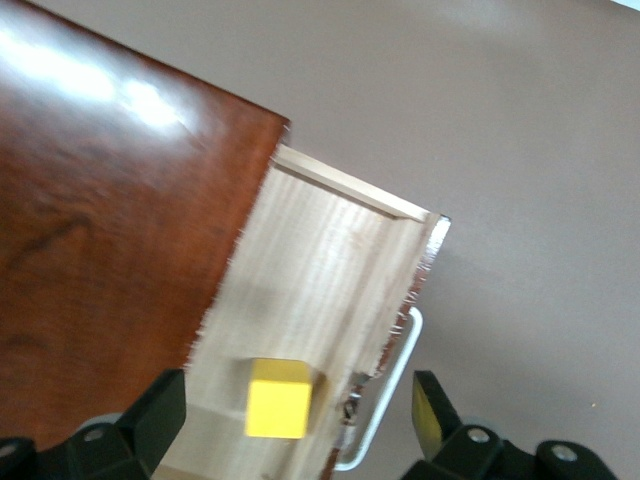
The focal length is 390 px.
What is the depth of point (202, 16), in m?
0.446
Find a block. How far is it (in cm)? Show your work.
Location: (278, 398)
Endpoints: (276, 438), (282, 359)
Size in pixels = sqrt((282 - 276)^2 + (438 - 359)^2) = 79 px
Actual size ≈ 6.5 cm
Depth = focal length * actual size / size in pixels = 390 * 6.5 / 79 = 32.1 cm
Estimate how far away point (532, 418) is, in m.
0.523
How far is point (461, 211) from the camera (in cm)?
49.1
